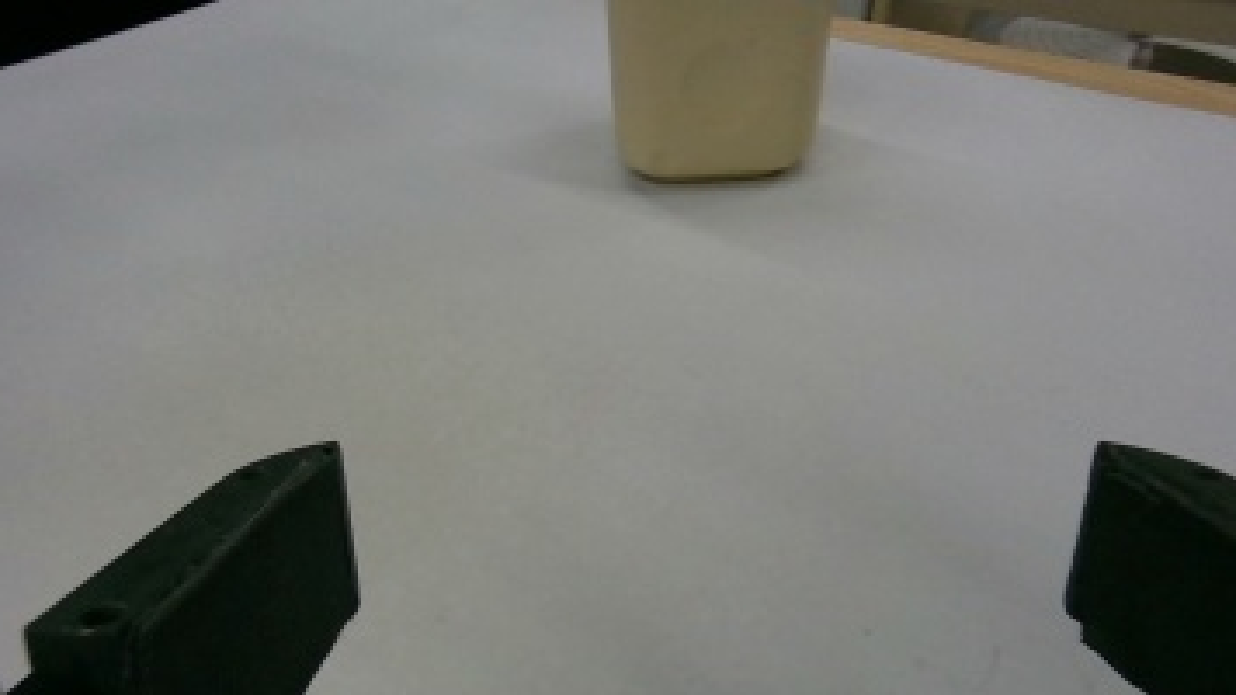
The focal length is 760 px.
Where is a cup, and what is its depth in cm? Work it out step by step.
Pixel: (716, 60)
Opposite edges: (612, 90), (821, 90)
Size in pixels = 821 − 612 = 209 px
Real size ≈ 7.9 cm
Distance from the camera = focal length × real size / size in pixels = 760 × 7.9 / 209 = 28.7 cm
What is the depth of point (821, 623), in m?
0.170
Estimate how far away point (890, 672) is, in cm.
16.1
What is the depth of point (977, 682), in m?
0.158
